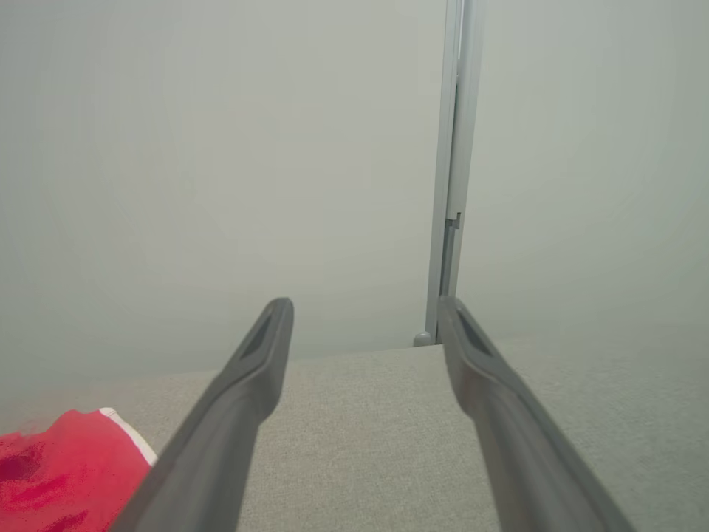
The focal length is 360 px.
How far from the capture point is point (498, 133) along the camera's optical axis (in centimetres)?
70.1

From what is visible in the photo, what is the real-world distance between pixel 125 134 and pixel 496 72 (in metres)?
0.640

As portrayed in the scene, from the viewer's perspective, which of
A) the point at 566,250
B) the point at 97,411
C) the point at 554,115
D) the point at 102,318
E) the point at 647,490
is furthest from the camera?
the point at 566,250

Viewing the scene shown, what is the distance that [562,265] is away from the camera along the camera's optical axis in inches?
32.16

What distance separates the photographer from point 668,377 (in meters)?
0.385

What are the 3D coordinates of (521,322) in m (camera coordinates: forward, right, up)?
(0.845, 0.397, -0.135)

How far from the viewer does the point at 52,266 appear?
59.3cm

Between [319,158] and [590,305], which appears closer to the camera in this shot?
[319,158]

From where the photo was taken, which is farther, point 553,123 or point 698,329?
point 553,123

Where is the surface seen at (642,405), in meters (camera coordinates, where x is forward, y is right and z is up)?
(0.336, 0.287, -0.139)

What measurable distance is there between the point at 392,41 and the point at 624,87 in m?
0.501

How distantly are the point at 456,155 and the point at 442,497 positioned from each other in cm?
60.8

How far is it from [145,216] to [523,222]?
2.370 ft

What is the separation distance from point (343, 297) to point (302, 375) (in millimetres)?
312

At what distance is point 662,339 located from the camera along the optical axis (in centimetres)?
48.6

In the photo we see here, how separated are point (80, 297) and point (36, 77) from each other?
0.335m

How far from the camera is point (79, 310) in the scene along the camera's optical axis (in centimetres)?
62.1

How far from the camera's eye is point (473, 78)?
2.185 feet

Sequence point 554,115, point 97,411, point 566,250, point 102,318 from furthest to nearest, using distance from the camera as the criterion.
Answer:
point 566,250, point 554,115, point 102,318, point 97,411

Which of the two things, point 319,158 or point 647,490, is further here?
point 319,158

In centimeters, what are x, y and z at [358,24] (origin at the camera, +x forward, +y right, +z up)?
(59.5, 0.7, 39.1)

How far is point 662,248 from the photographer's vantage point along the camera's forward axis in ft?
2.807

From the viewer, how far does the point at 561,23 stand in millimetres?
659
